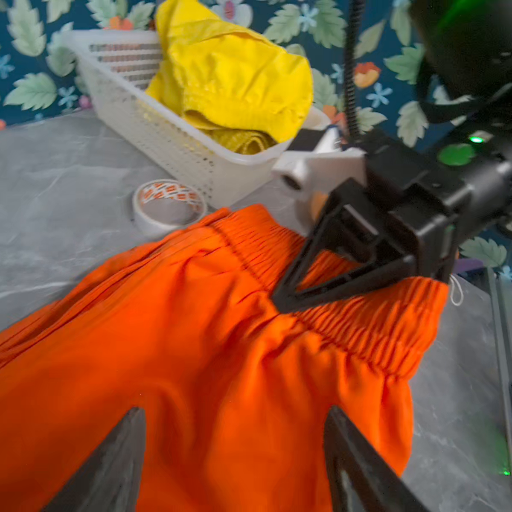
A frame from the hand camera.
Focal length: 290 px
1. Should the gripper move up or down in the image if it needs to get away from the yellow shorts at (x=233, y=84)?
down
2. After the gripper moves 200 mm in its pointing direction, are the fingertips beyond the point level with the tape roll? (yes/no)
No
3. Image-frame direction for moving the tape roll into line with the gripper: left or right?
right
